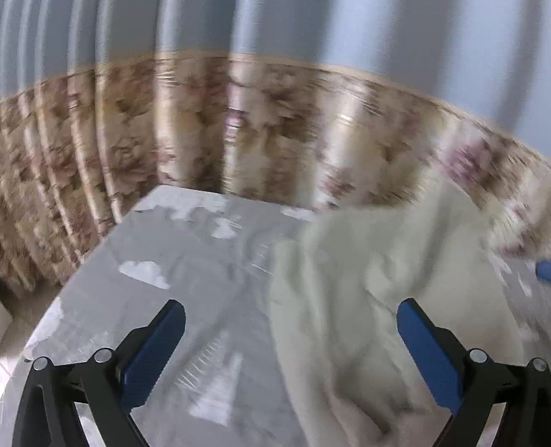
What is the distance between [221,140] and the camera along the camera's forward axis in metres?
0.522

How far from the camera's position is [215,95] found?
0.447 metres

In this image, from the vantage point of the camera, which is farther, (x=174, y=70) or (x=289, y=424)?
(x=174, y=70)

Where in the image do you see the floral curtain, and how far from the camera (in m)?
[129, 138], 0.466 m

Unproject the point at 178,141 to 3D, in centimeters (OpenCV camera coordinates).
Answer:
(-17.8, -15.1, 43.4)

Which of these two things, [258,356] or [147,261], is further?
[147,261]

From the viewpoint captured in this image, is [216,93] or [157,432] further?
[216,93]

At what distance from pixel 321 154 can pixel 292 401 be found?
375 millimetres

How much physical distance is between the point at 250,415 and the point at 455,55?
61.2 centimetres

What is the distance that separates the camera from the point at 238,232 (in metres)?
0.389

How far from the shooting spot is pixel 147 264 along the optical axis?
31.6 cm

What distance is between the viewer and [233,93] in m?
0.369

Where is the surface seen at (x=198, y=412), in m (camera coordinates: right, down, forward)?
(-0.072, 0.170, 0.181)

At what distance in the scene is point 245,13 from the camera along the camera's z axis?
28.9 centimetres

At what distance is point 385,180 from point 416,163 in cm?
8.5

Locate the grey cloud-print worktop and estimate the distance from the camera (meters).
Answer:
[188, 255], 0.340 meters

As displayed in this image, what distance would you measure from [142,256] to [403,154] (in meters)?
0.504

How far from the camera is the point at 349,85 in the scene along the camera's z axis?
0.335 meters

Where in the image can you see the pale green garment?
[355, 297]

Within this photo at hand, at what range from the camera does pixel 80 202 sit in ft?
1.858
